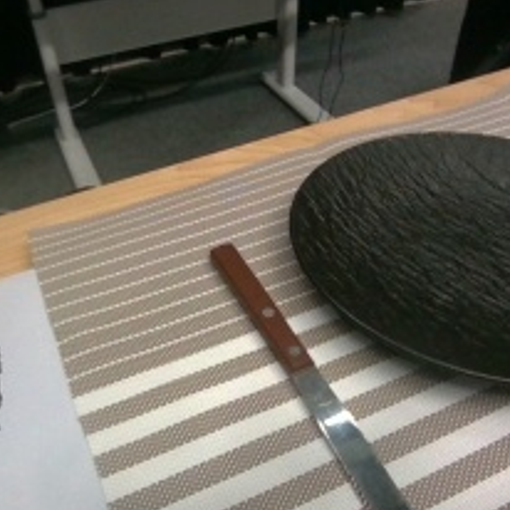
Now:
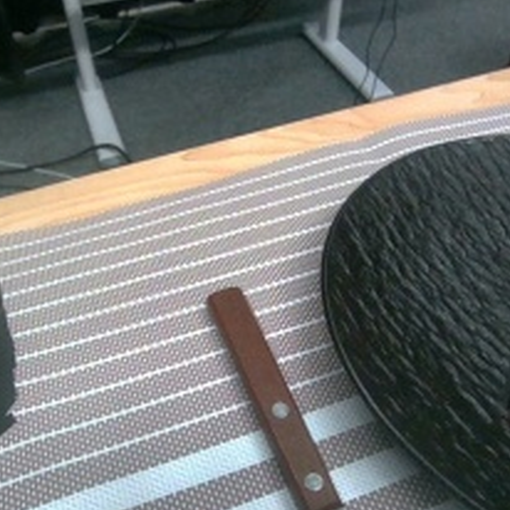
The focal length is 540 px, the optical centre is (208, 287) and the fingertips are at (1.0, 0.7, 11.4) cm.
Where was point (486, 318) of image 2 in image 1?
[406, 251]
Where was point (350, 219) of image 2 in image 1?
[307, 193]
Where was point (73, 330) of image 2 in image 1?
[112, 282]
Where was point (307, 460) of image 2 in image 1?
[287, 339]
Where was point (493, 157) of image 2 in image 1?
[408, 149]
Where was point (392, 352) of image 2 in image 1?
[341, 272]
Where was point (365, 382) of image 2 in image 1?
[328, 292]
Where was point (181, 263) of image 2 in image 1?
[187, 235]
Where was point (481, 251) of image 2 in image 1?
[401, 210]
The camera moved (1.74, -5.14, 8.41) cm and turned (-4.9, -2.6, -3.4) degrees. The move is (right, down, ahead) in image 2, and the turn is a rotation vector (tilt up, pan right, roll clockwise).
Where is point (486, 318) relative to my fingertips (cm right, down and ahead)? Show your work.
Match in image 1: (406, 251)
Lens distortion: small
With the camera's turn undone = (406, 251) rotated by (4.9, 2.6, 3.4) degrees = (439, 216)
Shift in y = 216 − 318 = -102 px
Pixels from centre = 216 − 287 = -71 px
Depth = (focal length × move down − pixels from centre × move ahead) / shift = (540 × (-5.14) − (-71) × 8.41) / (-102) = (-2775.6 − (-597.11)) / (-102) = -2178.49 / (-102) = 21.4 cm
Right of the camera = (x − centre x) × depth / focal length = (486 − 208) × 21.4 / 540 = 11.0 cm
Down from the camera = (y − centre y) × depth / focal length = (318 − 287) × 21.4 / 540 = 1.2 cm
From the fingertips = (right, down, depth) − fingertips = (11.0, 1.2, 21.4) − (1.0, 0.7, 11.4) = (10.0, 0.5, 10.0) cm
Between the fingers? no
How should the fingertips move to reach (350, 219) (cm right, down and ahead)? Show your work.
Match in image 1: (307, 193)
Lens distortion: small
With the camera's turn undone = (307, 193) rotated by (4.9, 2.6, 3.4) degrees = (342, 150)
Shift in y = 150 − 219 = -69 px
Pixels from centre = 150 − 287 = -137 px
Depth = (focal length × move down − pixels from centre × move ahead) / shift = (540 × (-5.14) − (-137) × 8.41) / (-69) = (-2775.6 − (-1152.17)) / (-69) = -1623.43 / (-69) = 23.5 cm
Right of the camera = (x − centre x) × depth / focal length = (350 − 208) × 23.5 / 540 = 6.2 cm
Down from the camera = (y − centre y) × depth / focal length = (219 − 287) × 23.5 / 540 = -3.0 cm
From the fingertips = (right, down, depth) − fingertips = (6.2, -3.0, 23.5) − (1.0, 0.7, 11.4) = (5.2, -3.7, 12.1) cm
Between the fingers? no
